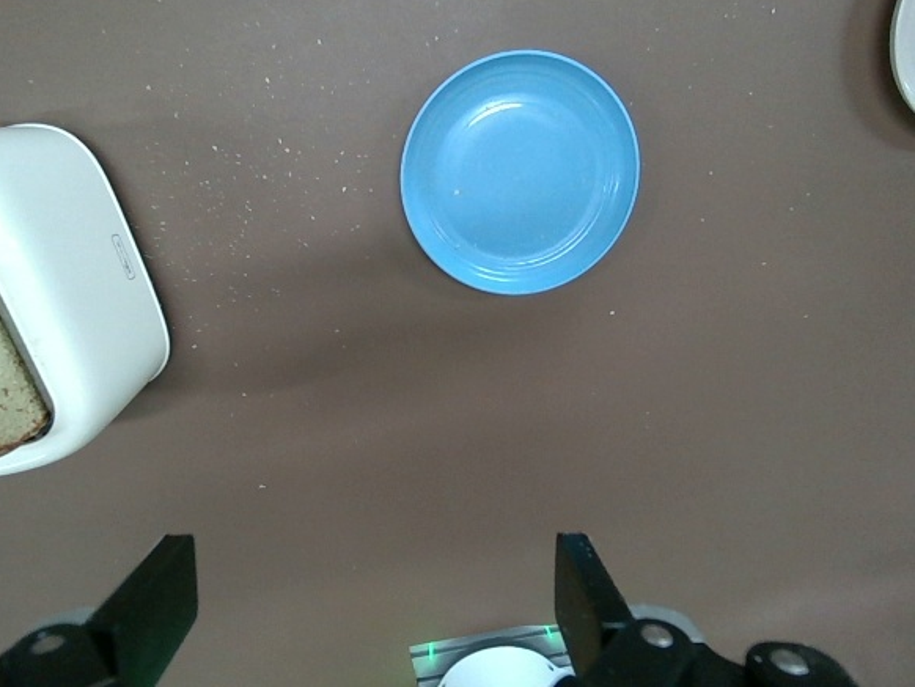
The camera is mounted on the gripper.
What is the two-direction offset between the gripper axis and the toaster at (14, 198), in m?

To line the gripper up with the toaster at (14, 198) in its own frame, it should move 0.239 meters to the left and 0.116 meters up.

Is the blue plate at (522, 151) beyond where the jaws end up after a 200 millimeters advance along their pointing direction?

Yes.

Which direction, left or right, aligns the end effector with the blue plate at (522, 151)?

That's right.

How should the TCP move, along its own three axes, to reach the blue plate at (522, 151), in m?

Go 0.098 meters to the right, 0.169 meters up and 0.362 meters forward.

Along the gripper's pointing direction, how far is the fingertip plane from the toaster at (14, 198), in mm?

The toaster at (14, 198) is 219 millimeters ahead.

